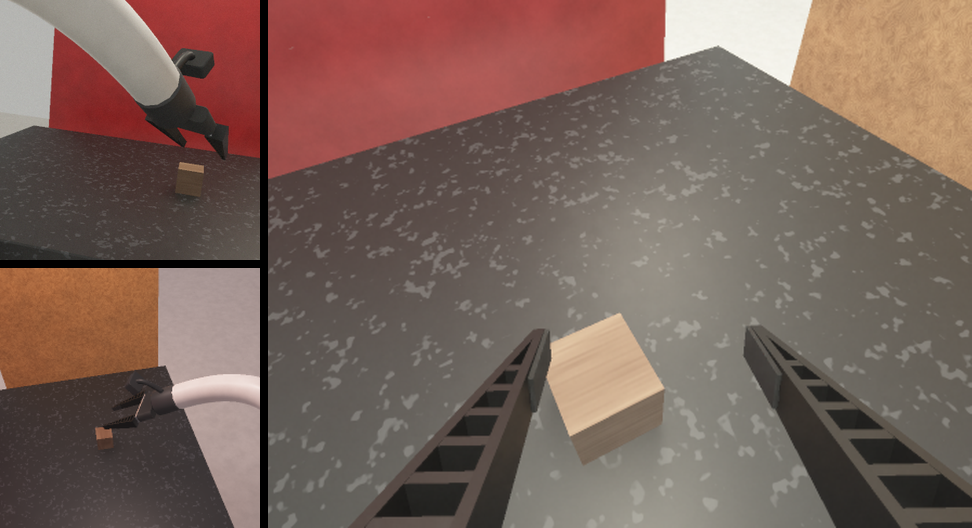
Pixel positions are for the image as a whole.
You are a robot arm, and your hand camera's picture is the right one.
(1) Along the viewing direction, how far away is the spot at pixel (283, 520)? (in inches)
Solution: The depth is 8.2 inches.
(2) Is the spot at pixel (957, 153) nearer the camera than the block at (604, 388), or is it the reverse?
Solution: The block at (604, 388) is in front.
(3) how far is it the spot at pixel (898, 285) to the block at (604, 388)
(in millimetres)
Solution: About 220 millimetres, straight-line.
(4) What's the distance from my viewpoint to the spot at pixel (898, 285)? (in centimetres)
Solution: I'd estimate 28.0 centimetres.
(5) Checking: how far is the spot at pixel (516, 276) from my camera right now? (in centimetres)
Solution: About 30.2 centimetres.
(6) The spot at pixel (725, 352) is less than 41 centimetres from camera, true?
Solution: yep
